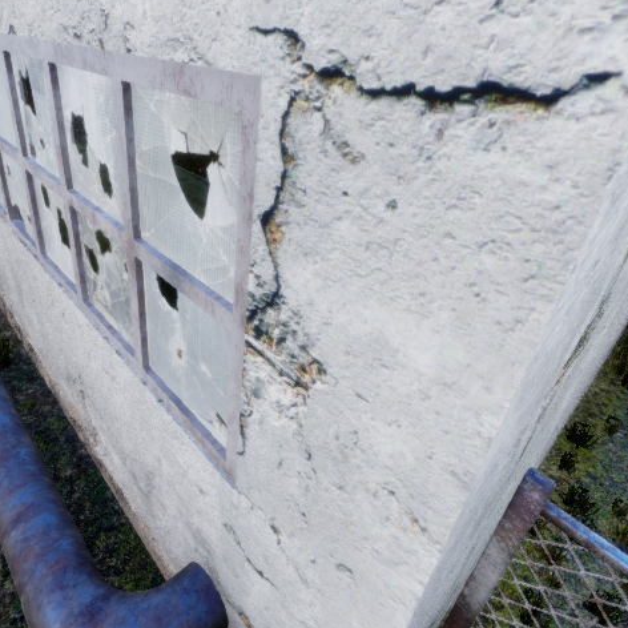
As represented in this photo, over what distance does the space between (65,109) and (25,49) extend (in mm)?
681

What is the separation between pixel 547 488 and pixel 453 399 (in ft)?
1.55

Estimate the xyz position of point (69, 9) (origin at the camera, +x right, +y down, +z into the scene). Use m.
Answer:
(-1.57, -1.96, 2.42)

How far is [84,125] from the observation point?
15.8 metres

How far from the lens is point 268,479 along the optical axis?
254 cm

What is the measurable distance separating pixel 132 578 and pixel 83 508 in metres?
1.12

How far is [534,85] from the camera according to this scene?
3.31 ft

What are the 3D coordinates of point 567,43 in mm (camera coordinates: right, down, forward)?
(557, -603, 939)

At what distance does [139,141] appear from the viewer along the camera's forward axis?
2588 millimetres

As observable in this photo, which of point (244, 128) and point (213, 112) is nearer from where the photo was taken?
point (244, 128)

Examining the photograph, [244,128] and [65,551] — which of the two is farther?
[65,551]

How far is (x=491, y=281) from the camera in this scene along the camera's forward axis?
49.2 inches

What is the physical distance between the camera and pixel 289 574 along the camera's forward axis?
272cm

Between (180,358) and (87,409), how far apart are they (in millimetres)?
1472

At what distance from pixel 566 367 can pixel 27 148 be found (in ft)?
17.1

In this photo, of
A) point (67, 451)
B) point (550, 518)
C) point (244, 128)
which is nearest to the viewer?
point (550, 518)

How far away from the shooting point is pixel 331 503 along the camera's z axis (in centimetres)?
217

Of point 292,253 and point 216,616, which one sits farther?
point 216,616

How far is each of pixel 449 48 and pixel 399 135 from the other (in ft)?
0.84

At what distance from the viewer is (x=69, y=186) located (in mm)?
3566

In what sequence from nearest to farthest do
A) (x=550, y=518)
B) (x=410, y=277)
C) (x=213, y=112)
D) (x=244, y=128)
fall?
(x=410, y=277) → (x=550, y=518) → (x=244, y=128) → (x=213, y=112)

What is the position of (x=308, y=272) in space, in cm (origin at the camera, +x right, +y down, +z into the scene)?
(-3, -18, 174)

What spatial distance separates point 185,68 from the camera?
1894 mm
